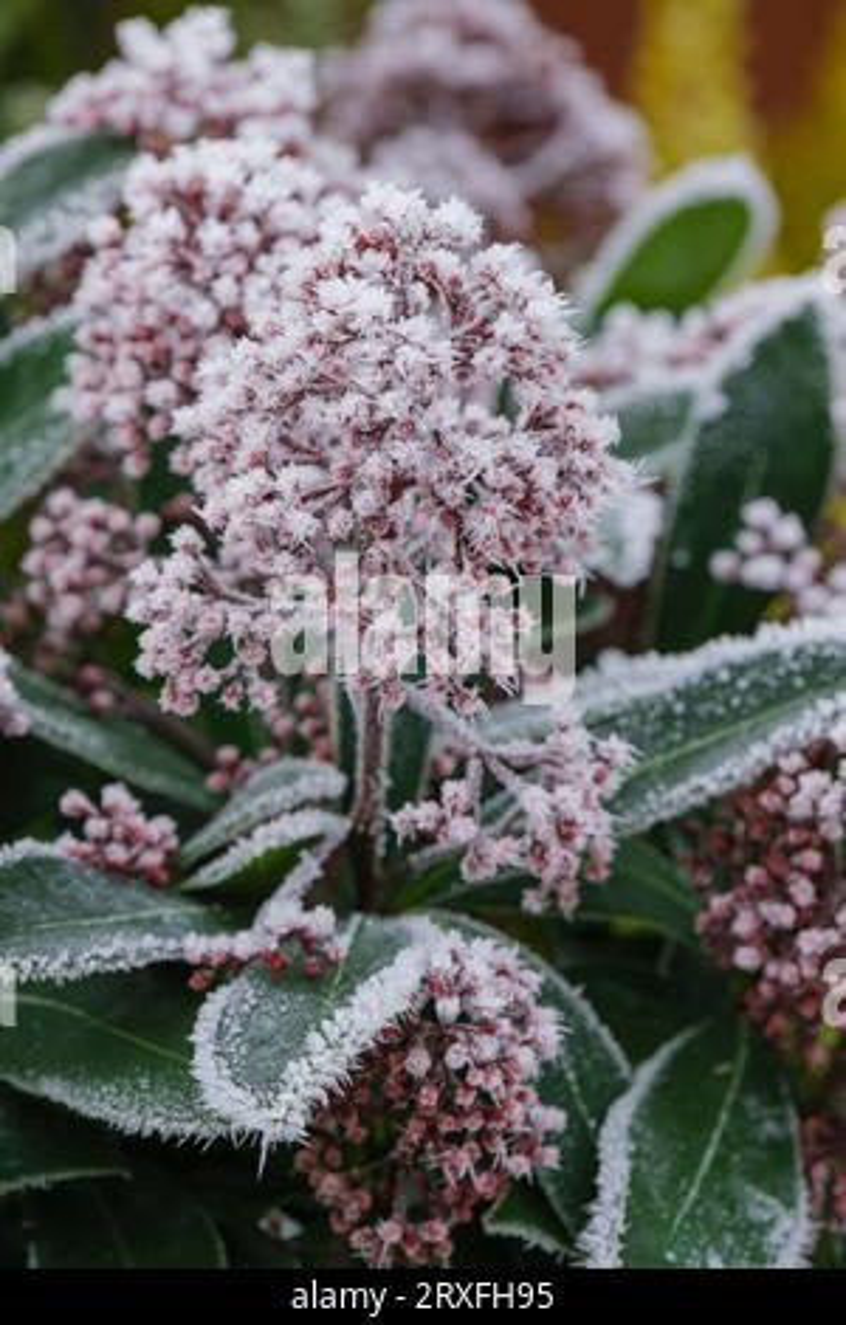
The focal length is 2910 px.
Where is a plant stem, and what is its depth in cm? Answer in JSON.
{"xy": [368, 799], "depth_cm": 39.1}
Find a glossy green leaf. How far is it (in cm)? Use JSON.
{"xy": [743, 469], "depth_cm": 47.8}
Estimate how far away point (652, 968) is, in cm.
45.7
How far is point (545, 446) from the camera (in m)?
0.359
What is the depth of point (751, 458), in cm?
47.7
